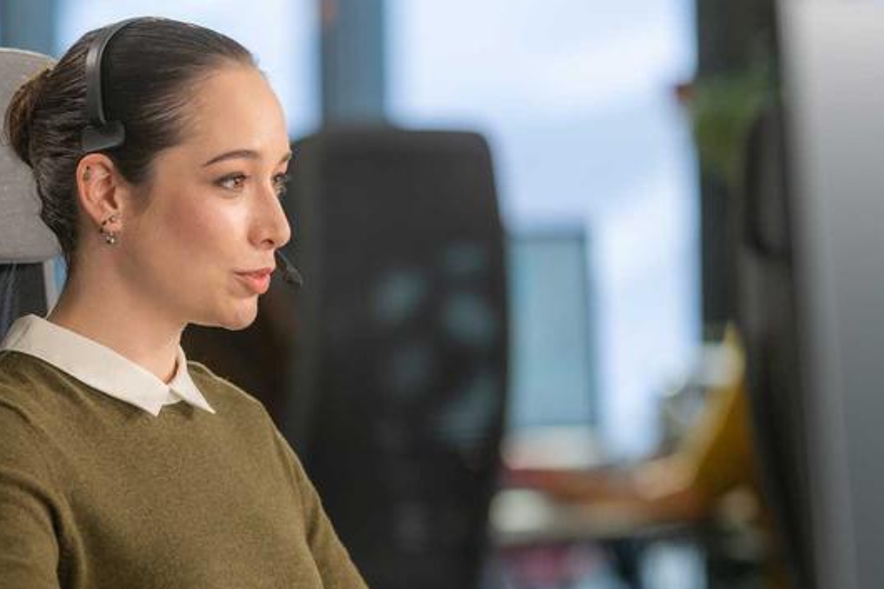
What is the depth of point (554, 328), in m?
6.304
